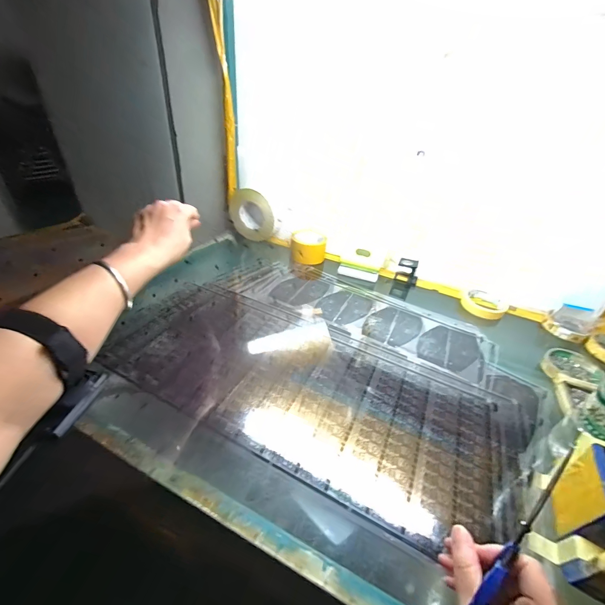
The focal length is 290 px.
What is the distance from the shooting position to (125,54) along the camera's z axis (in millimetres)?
1080

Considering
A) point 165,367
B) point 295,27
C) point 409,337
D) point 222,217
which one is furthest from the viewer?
point 222,217

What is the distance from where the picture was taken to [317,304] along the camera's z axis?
2.053 ft

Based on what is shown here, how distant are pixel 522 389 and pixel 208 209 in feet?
3.29

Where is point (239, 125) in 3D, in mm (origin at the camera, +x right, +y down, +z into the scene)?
(-165, -462, 769)

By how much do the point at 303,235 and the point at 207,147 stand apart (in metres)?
0.48

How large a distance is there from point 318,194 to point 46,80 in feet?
3.58

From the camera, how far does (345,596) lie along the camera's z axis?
10.63 inches

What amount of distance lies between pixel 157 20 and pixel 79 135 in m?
0.78

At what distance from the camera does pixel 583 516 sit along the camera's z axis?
0.29 metres

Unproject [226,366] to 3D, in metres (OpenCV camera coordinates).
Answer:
(-0.119, 0.101, 0.462)

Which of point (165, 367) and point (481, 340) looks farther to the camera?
point (481, 340)

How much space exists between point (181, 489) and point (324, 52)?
936mm

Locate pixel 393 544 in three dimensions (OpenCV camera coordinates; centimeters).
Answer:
(9.2, 24.5, 29.7)

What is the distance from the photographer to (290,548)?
0.962 ft

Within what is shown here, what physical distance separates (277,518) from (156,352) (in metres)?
0.30

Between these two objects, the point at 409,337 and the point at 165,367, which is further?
the point at 409,337

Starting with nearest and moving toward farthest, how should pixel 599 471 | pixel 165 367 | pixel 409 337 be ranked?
1. pixel 599 471
2. pixel 165 367
3. pixel 409 337

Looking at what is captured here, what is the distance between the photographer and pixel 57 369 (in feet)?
0.78

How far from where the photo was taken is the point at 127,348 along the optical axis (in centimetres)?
47.6

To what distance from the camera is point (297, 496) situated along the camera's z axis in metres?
0.33

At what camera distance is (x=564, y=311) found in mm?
626

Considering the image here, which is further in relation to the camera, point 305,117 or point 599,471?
point 305,117
